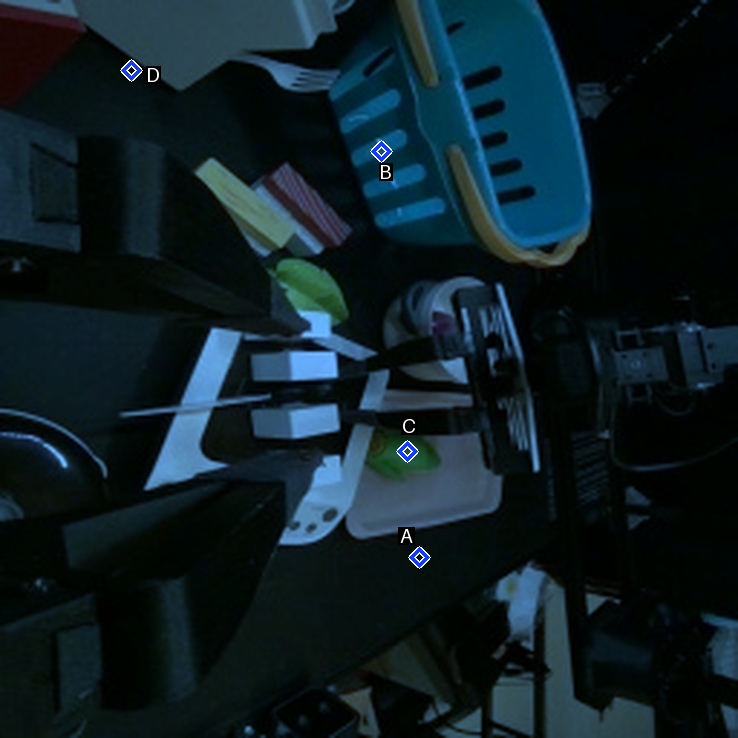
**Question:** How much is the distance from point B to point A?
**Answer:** About 0.445 m

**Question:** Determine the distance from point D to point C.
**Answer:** About 0.382 m

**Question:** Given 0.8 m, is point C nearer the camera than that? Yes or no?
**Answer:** Yes

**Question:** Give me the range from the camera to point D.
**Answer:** About 0.351 m

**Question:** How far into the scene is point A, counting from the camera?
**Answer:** About 0.524 m

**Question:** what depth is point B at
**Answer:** About 0.452 m

